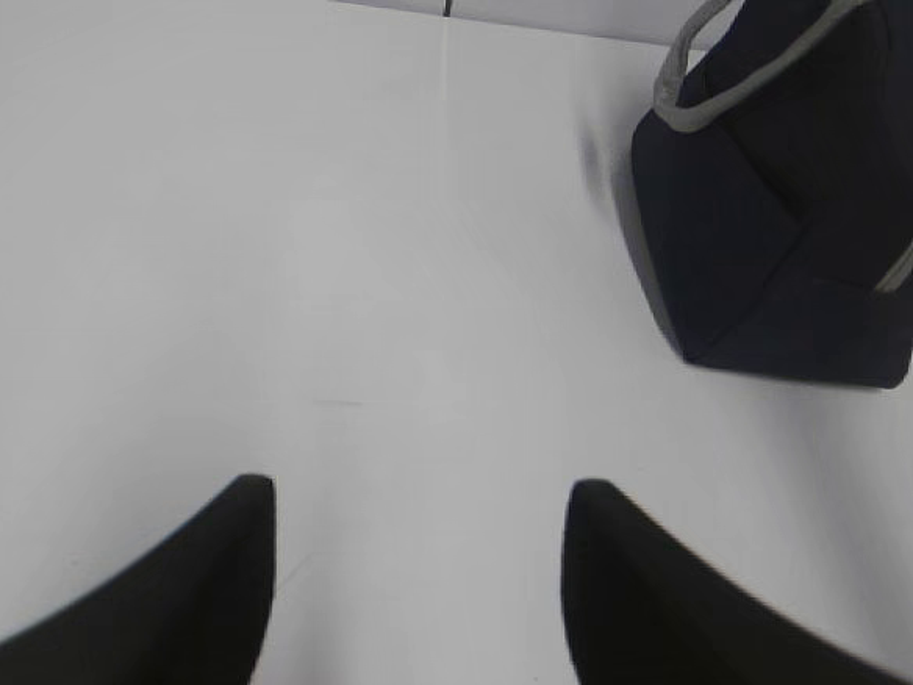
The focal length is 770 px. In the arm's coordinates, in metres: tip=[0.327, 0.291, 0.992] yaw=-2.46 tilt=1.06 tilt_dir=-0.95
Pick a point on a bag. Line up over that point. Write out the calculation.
Bag: pixel (788, 219)
Spot straight below the gripper: below the image
Gap right in the image: about 0.216 m
Gap up in the image: about 0.271 m
Image right, in the arm's axes = (cos(yaw), sin(yaw)) = (cos(-2.46), sin(-2.46)) = (-0.777, -0.630)
Image up, in the arm's axes = (-sin(yaw), cos(yaw)) = (0.630, -0.777)
Move = gap right * image right + gap up * image up = 0.216 * (-0.777, -0.630) + 0.271 * (0.630, -0.777) = (0.003, -0.347) m
New position = tip + move = (0.327, 0.291) + (0.003, -0.347) = (0.330, -0.056) m
Length of the move = sqrt(0.003^2 + (-0.347)^2) = 0.347 m
Already lined up (within 0.02 m)? 0.347 >= 0.02, so no
